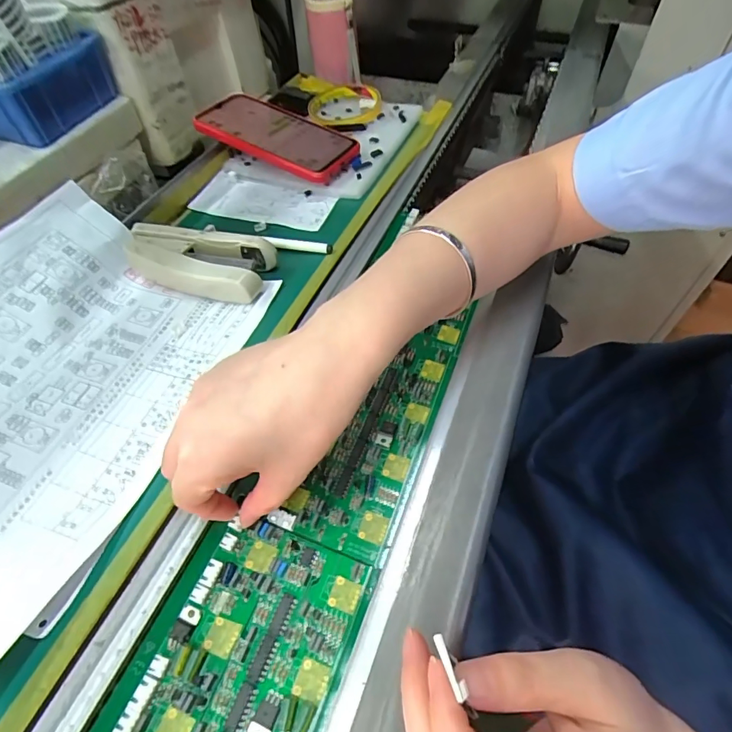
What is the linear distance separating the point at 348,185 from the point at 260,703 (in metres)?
0.40

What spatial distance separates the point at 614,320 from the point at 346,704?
36.14 inches

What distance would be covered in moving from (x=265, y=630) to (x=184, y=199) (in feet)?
1.22

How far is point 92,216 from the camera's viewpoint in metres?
0.36

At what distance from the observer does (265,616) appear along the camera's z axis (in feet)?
0.74

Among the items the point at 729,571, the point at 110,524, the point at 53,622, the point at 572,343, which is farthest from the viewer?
the point at 572,343

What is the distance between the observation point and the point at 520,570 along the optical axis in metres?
0.38

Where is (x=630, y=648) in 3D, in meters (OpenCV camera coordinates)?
(0.187, 0.200, 0.311)

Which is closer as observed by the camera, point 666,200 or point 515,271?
point 666,200

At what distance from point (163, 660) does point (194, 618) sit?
2.1 cm

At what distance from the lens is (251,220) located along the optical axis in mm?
413

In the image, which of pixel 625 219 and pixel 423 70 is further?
pixel 423 70

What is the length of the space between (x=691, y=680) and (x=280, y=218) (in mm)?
477

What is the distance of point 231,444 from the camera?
18.8 cm

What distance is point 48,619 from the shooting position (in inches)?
8.47

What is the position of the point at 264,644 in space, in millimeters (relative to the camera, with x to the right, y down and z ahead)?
(-51, 138, 217)

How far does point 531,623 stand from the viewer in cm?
34.3

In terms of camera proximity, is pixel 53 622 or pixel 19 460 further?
pixel 19 460

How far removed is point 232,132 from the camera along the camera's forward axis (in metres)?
0.43

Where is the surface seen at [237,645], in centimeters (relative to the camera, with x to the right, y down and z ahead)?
(-6.4, 13.9, 21.8)

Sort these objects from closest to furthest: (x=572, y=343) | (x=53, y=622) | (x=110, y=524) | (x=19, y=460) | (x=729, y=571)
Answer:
(x=53, y=622) < (x=110, y=524) < (x=19, y=460) < (x=729, y=571) < (x=572, y=343)

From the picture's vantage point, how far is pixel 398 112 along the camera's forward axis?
0.50m

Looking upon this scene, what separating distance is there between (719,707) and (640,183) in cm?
35.5
